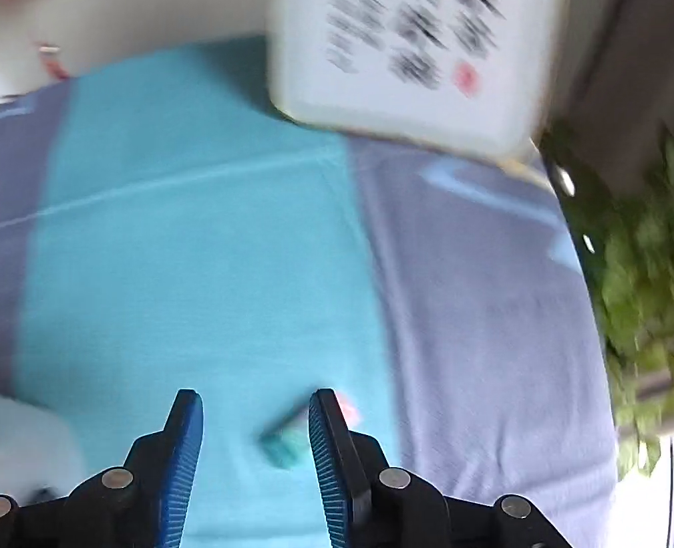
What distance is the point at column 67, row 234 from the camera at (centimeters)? About 26.3cm.
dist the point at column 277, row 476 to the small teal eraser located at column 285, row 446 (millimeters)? About 18mm.
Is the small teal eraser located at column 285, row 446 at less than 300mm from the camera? Yes.
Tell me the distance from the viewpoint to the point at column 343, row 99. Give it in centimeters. About 28.0cm.
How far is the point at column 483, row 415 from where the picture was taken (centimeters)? About 21.9cm.
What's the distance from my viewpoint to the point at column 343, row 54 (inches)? About 10.2in.
